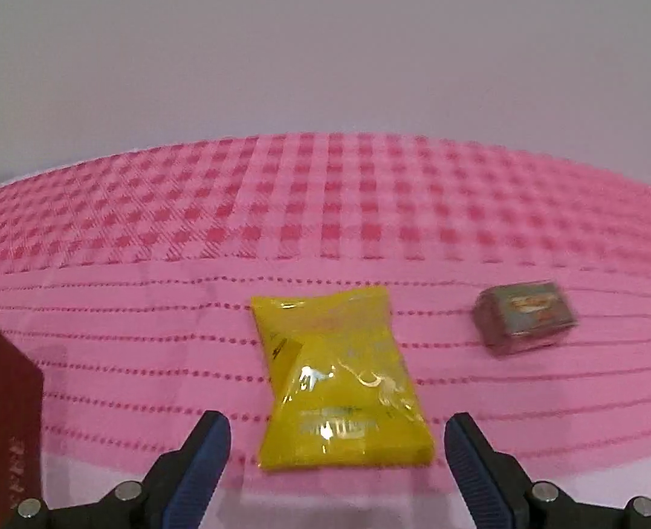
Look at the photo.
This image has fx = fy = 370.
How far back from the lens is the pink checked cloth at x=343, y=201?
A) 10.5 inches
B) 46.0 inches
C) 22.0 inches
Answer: A
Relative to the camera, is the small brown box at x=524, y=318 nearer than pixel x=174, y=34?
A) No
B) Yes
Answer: B
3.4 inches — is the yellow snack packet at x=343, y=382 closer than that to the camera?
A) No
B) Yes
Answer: A
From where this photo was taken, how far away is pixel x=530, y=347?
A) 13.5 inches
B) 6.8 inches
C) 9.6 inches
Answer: B
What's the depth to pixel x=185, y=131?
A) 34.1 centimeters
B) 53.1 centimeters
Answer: A
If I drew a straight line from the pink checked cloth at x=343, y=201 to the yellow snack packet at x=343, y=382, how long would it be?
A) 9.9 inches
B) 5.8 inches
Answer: B
